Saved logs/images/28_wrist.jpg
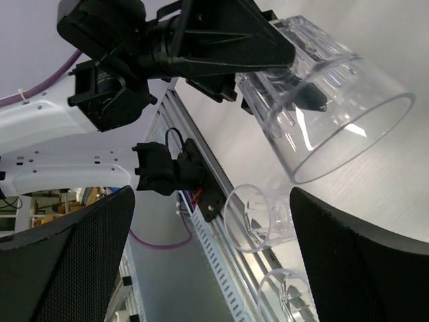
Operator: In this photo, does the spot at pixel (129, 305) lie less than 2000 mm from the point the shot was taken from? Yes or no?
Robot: Yes
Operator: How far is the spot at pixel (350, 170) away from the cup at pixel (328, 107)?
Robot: 205 mm
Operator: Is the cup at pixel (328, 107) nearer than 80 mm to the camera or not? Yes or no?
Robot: No
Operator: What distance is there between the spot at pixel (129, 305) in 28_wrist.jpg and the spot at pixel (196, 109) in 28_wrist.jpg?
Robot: 618 mm
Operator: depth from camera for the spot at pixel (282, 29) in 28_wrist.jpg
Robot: 168 mm
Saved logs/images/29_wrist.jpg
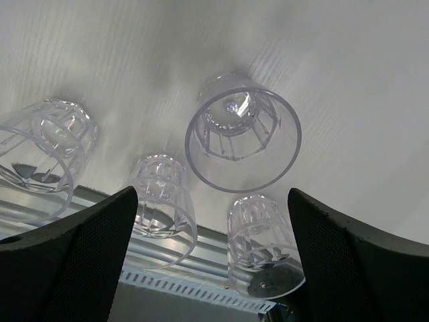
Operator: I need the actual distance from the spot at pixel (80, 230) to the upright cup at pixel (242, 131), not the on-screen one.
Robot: 210 mm
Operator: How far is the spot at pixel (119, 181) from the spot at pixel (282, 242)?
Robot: 188 mm
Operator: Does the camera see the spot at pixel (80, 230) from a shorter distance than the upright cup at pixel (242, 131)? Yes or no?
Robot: Yes
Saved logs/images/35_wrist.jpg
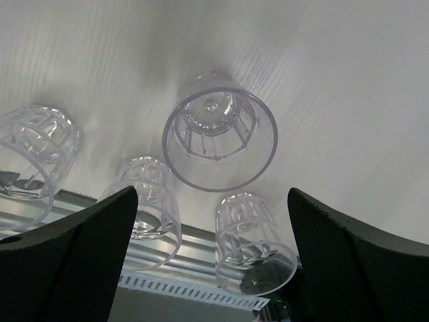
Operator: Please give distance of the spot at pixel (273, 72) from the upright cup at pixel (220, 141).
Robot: 88 mm
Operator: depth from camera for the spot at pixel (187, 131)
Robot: 274 mm
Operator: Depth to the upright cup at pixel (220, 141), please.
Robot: 285 mm
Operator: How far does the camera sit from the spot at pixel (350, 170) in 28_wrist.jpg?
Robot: 313 mm
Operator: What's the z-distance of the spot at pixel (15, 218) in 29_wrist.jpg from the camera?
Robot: 309 mm
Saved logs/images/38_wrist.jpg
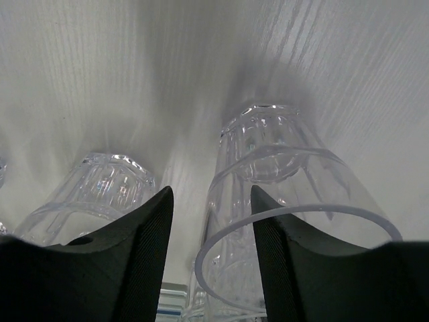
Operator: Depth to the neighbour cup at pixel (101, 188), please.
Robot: 192 mm
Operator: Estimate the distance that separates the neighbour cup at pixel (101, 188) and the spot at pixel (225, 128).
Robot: 102 mm
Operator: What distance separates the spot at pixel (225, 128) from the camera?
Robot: 167 mm
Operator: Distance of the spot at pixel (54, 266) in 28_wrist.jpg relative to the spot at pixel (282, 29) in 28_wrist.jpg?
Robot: 173 mm
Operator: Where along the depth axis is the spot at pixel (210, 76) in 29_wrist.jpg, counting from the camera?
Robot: 246 mm
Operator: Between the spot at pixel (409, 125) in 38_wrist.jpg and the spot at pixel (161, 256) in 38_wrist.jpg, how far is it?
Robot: 168 mm
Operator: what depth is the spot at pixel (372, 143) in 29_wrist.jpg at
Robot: 297 mm
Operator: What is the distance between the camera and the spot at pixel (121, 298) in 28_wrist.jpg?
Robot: 794 mm
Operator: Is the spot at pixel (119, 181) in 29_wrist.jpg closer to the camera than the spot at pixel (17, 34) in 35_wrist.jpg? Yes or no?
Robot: No
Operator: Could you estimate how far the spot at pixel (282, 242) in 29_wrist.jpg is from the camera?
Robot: 265 mm
